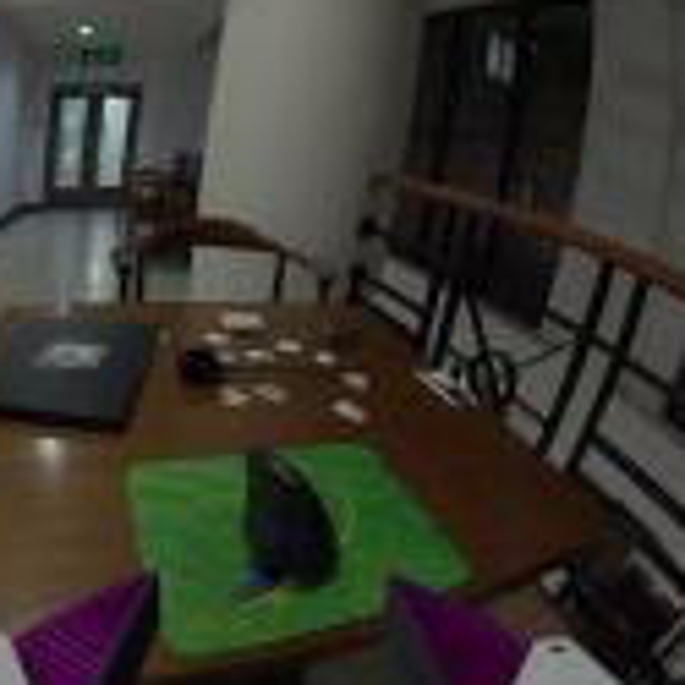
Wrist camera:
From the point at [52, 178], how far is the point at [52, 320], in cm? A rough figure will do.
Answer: 731 cm.
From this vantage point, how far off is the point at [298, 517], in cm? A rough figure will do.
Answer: 31 cm.
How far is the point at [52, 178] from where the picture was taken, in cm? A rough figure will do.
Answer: 620 cm.
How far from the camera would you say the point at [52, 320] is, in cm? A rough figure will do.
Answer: 67 cm.
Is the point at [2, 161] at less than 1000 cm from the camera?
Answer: Yep.
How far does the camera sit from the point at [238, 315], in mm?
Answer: 841 mm.
